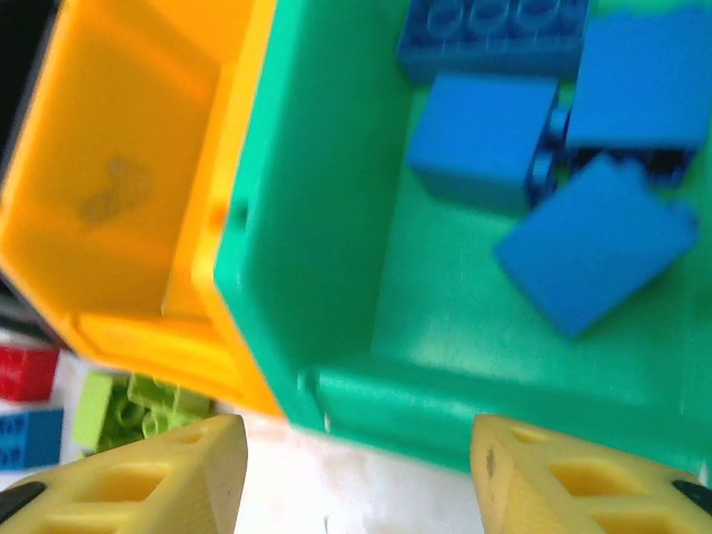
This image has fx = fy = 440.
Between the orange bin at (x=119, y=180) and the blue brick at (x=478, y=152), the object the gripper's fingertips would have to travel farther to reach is the orange bin.
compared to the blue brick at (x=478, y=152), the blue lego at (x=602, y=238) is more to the right in this shot.
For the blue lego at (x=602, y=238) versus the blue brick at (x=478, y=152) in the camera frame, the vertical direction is down.
